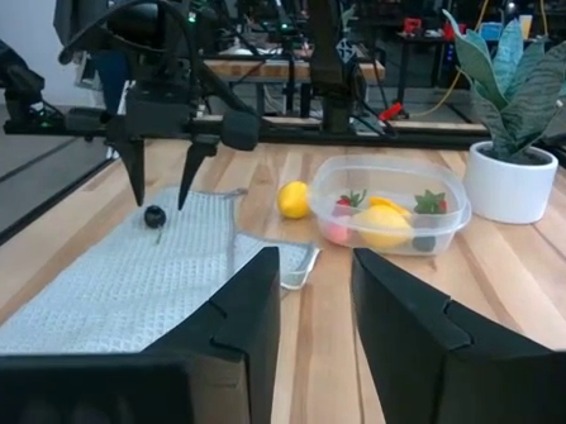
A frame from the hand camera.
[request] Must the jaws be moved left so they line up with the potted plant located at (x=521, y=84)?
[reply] Nope.
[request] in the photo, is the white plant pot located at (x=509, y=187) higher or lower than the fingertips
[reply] Higher.
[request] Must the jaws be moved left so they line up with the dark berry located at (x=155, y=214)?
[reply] Yep.
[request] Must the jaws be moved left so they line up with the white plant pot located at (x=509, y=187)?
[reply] Nope.
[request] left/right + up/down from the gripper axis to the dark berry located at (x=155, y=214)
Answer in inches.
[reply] 6 in to the left, 5 in down.
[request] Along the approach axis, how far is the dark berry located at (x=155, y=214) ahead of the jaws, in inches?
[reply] Approximately 13 in.
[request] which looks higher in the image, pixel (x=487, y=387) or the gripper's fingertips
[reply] The gripper's fingertips.
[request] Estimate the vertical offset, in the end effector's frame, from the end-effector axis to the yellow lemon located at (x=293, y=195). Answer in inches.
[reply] 4 in down.
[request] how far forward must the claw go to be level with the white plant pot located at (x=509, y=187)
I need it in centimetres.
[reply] Approximately 35 cm.
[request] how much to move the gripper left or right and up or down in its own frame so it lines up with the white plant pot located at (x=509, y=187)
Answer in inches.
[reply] 10 in to the right, 4 in down.
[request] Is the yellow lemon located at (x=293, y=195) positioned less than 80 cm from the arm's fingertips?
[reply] Yep.
